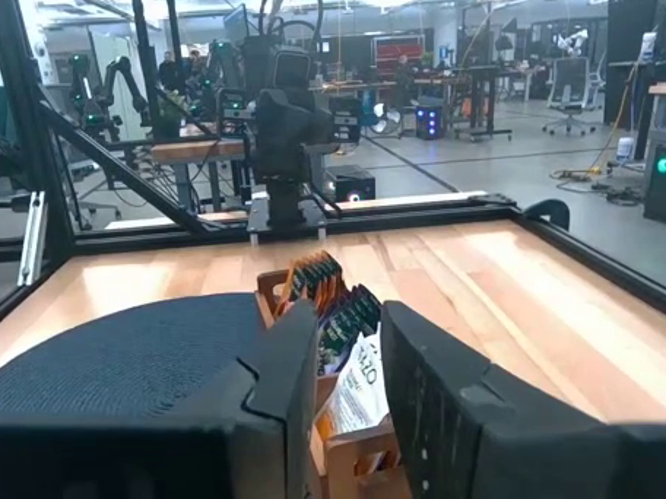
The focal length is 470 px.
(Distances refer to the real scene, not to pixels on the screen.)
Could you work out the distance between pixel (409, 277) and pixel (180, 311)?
It's about 276 mm.

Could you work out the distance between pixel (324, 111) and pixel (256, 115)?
It's about 80 mm.

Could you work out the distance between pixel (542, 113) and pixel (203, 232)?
It's about 5004 mm.

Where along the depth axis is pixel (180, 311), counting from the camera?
530 mm from the camera.

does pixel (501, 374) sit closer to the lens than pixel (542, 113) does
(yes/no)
yes

